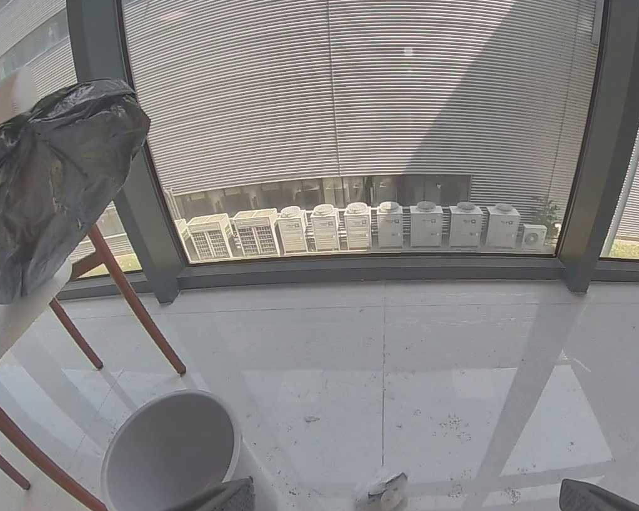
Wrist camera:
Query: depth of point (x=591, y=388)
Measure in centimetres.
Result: 53.8 centimetres
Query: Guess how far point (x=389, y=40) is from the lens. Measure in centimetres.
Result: 81.7 centimetres
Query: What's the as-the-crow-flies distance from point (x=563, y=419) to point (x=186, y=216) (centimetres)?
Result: 130.2 centimetres
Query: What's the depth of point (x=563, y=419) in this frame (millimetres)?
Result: 497 millimetres
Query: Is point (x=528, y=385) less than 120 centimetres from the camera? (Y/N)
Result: Y
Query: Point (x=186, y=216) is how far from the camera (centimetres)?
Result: 119.1 centimetres
